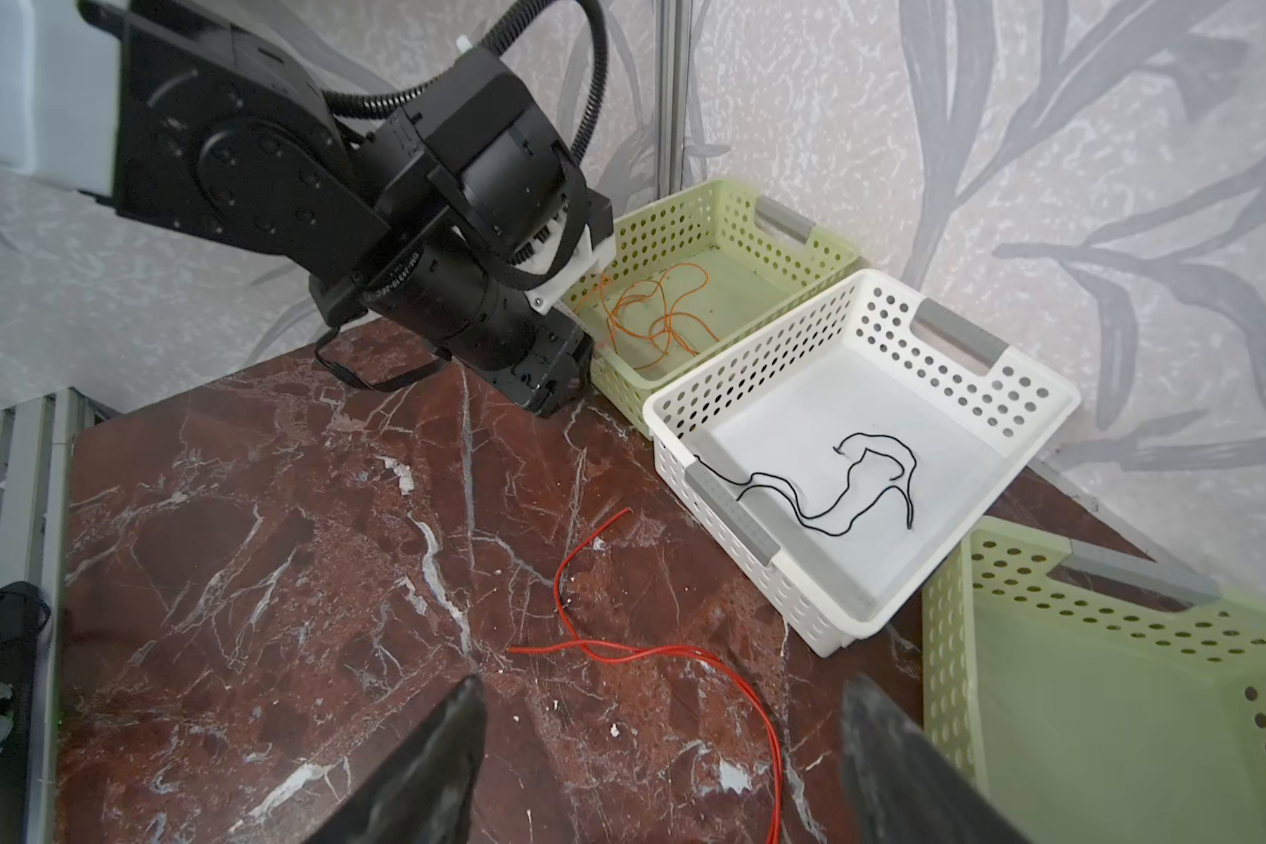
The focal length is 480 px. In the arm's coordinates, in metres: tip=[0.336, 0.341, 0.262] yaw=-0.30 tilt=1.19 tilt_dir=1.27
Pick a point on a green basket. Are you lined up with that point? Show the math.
Green basket: pixel (1127, 722)
Where the gripper would land if lowered vertically: (648, 812)
Offset right in the picture ≈ 0.315 m
Offset up in the picture ≈ 0.042 m
Picture right, in the arm's axes = (cos(yaw), sin(yaw)) = (cos(-0.30), sin(-0.30)) = (0.955, -0.296)
Picture up, in the arm's axes = (-sin(yaw), cos(yaw)) = (0.296, 0.955)
Move = offset right × picture right + offset up × picture up = 0.315 × (0.955, -0.296) + 0.042 × (0.296, 0.955) = (0.313, -0.053) m
New position = tip + move = (0.336, 0.341) + (0.313, -0.053) = (0.649, 0.288) m
Length of the move = √(0.313² + (-0.053)²) = 0.317 m
Lined up (within 0.02 m)? 0.317 ≥ 0.02, so no
